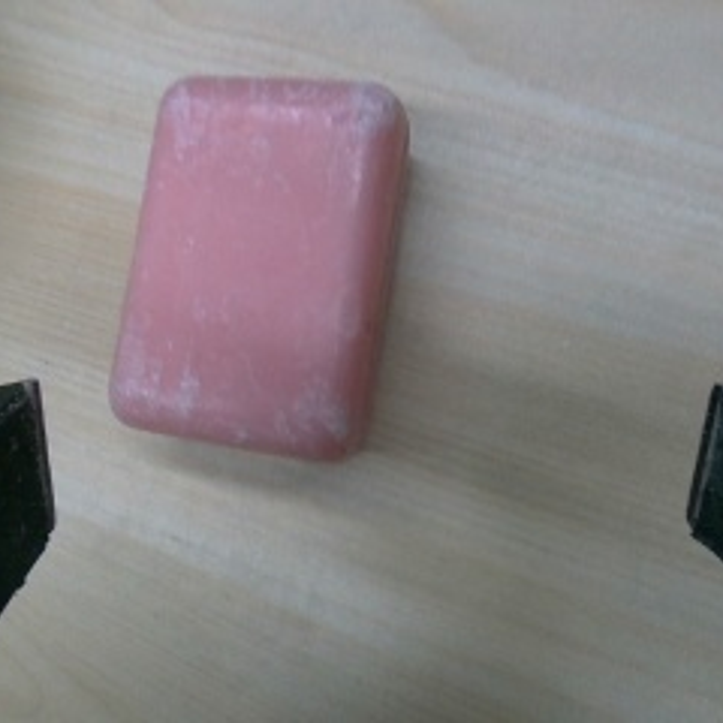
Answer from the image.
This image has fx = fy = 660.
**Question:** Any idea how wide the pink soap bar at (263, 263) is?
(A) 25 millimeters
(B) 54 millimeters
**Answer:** B

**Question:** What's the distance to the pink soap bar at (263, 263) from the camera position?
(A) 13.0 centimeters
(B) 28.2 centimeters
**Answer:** A

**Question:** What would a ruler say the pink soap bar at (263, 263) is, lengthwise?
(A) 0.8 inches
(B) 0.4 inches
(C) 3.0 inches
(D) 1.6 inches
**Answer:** C

